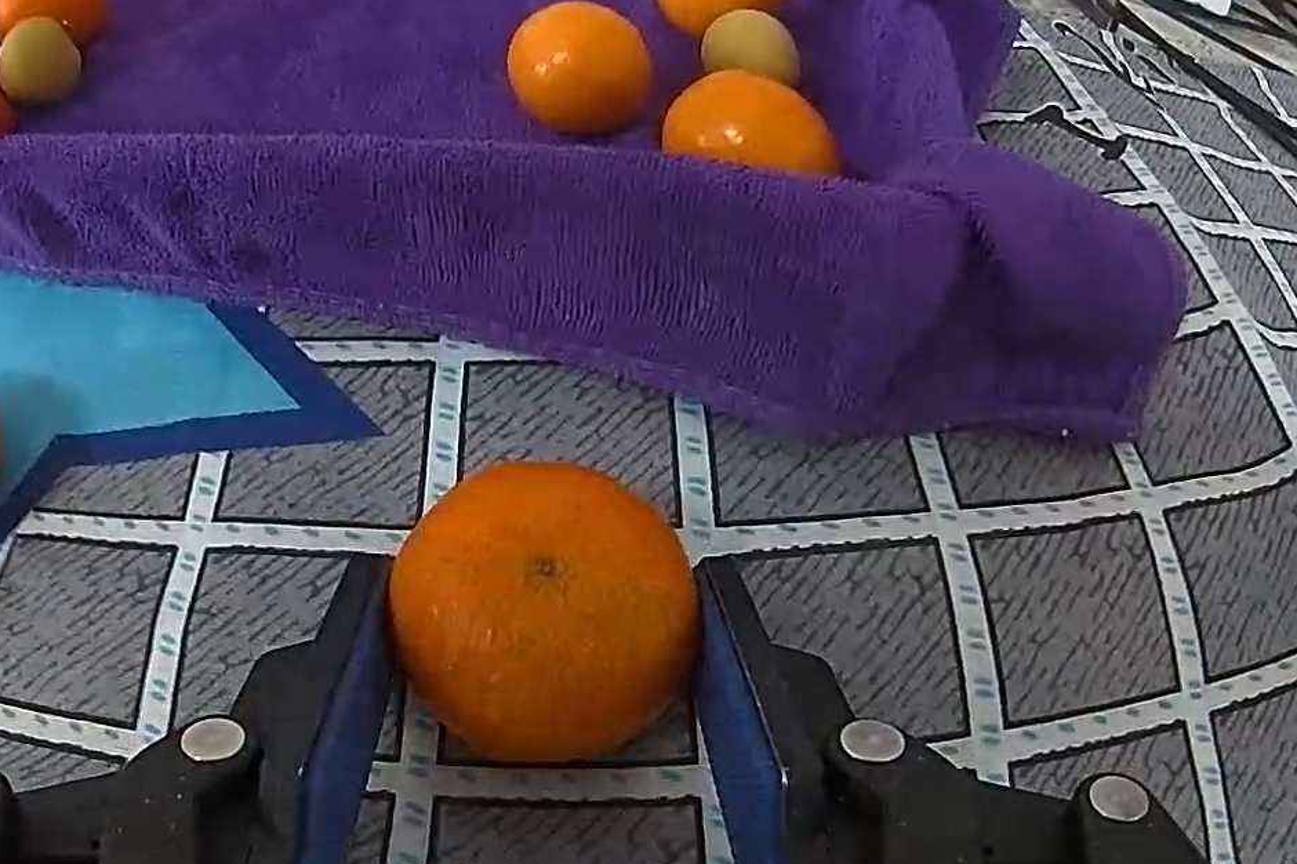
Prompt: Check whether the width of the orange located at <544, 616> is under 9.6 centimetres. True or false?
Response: true

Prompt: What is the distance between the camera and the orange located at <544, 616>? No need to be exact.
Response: 10 centimetres from the camera.

